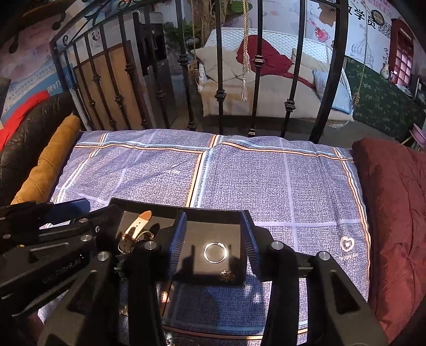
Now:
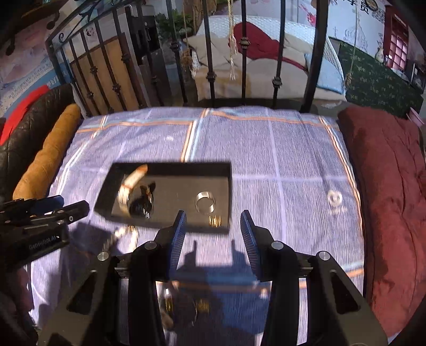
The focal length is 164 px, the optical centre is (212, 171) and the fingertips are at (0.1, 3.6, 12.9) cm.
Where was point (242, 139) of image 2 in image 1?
[256, 176]
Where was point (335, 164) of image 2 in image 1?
[350, 205]
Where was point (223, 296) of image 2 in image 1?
[231, 342]
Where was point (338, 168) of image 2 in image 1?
[352, 209]
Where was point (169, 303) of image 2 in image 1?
out of view
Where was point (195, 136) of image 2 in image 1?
[204, 170]
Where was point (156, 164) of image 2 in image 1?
[160, 206]
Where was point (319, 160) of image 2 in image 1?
[334, 201]
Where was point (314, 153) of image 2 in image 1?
[330, 193]
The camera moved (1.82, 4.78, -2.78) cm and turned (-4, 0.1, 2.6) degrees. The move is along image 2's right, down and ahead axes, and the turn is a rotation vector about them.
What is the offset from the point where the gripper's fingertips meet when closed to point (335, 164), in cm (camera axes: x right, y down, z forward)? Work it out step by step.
In image 1: (350, 205)
Lens distortion: too large to triangulate
Depth by eye ≈ 24.4 cm
Right of the camera ≈ 23.2 cm
Down from the camera ≈ -1.4 cm
From the fingertips = (right, down, depth) − fingertips = (23.2, -1.4, 24.4) − (0.1, 3.6, 12.9) = (23.1, -5.0, 11.5) cm
Between the fingers? no
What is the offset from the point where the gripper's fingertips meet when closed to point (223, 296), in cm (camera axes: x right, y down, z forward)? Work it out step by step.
In image 1: (231, 342)
Lens distortion: too large to triangulate
Depth by eye ≈ 15.3 cm
Right of the camera ≈ 1.3 cm
Down from the camera ≈ 14.8 cm
From the fingertips = (right, down, depth) − fingertips = (1.3, 14.8, 15.3) − (0.1, 3.6, 12.9) = (1.2, 11.2, 2.4) cm
Between the fingers? no
